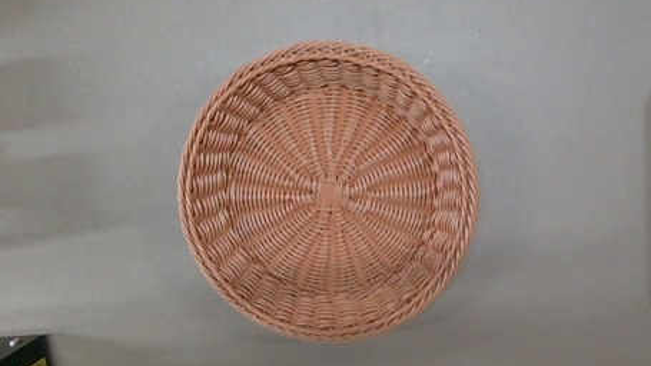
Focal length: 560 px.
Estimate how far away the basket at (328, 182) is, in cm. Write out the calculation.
Real size ≈ 29.2 cm
Edges: (328, 42), (328, 340)
Apparent size = 340 − 42 = 298 px
Depth = focal length × real size ÷ apparent size = 560 × 29.2 ÷ 298 = 54.9 cm
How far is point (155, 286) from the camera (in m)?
0.610
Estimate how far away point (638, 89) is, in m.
0.584
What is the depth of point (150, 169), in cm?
58.7
